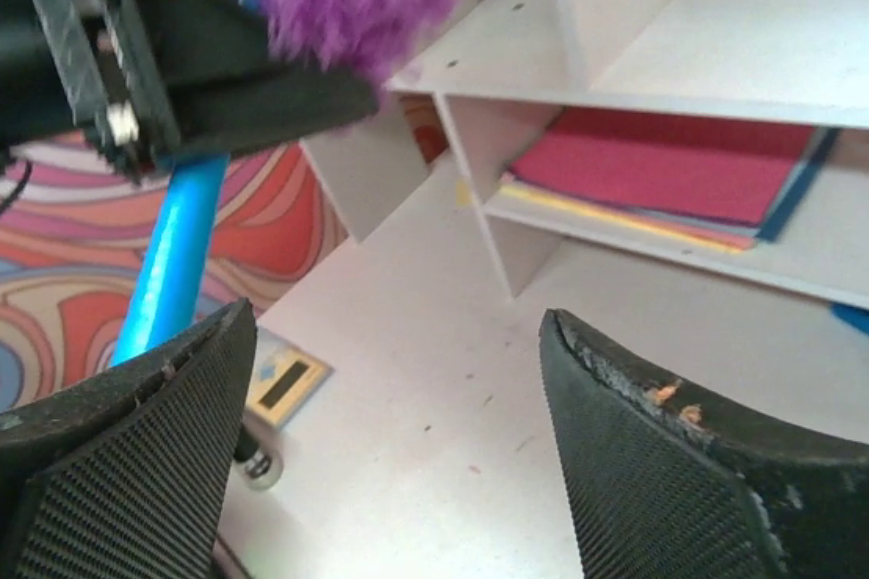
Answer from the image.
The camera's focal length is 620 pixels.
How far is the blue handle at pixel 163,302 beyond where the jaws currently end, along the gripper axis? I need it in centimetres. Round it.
About 4 cm.
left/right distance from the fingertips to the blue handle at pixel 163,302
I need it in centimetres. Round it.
Left: 8 cm.
